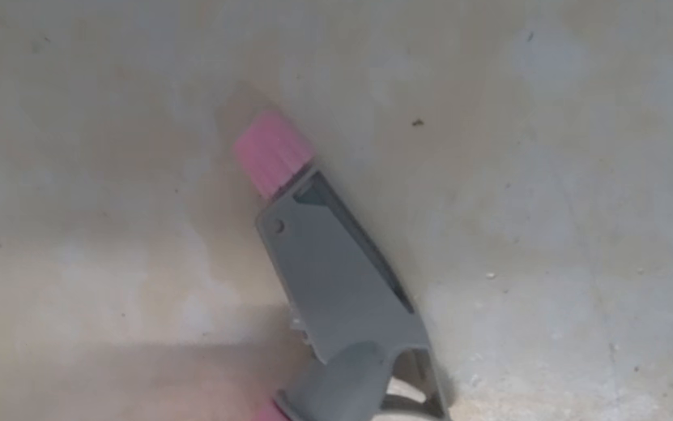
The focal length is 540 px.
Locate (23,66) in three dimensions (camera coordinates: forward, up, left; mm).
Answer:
(133, 33, 78)

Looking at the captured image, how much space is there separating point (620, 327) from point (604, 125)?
4.8 cm

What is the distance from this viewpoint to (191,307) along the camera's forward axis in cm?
14.5

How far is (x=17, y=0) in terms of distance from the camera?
130 mm

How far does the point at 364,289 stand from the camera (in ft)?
0.430

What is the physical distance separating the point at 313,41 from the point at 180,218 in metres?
0.052

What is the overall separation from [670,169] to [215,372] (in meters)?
0.122

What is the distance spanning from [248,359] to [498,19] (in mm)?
99

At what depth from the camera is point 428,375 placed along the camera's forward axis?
148mm

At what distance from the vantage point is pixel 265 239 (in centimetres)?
12.9

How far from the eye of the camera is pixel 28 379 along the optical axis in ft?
0.491

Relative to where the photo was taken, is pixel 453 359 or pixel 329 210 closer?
pixel 329 210

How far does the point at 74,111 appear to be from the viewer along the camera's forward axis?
0.443 ft

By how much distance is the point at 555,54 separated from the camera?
0.134 m

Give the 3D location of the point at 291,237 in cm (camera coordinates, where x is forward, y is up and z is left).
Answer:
(12.8, -0.7, 1.1)

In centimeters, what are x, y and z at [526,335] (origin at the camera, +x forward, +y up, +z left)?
(14.8, -3.2, -4.9)

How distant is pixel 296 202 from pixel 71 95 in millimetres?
63

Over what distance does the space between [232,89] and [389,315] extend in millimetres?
64

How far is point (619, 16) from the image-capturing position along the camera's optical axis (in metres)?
0.133
